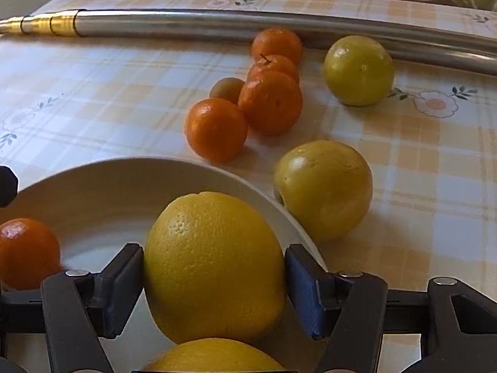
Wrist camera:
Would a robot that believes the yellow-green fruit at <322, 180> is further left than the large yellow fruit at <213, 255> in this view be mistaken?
yes

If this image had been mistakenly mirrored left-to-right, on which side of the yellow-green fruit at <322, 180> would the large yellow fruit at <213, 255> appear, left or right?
right

